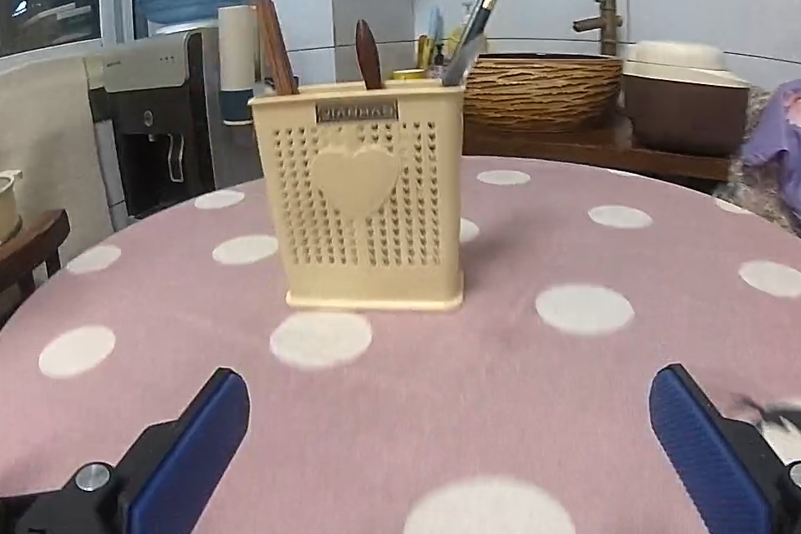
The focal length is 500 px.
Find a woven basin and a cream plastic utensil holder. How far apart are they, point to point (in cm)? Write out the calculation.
Woven basin: pixel (518, 92), depth: about 89.3 cm
Cream plastic utensil holder: pixel (363, 170), depth: about 31.7 cm
Offset across the image: about 27.8 cm
Depth offset = 89.3 - 31.7 = 57.6 cm
Distance = sqrt(offset across the image^2 + depth offset^2) = sqrt(27.8^2 + 57.6^2) = 64.0 cm
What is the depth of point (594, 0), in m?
1.076
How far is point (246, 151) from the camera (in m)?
1.026
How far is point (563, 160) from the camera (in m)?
0.864
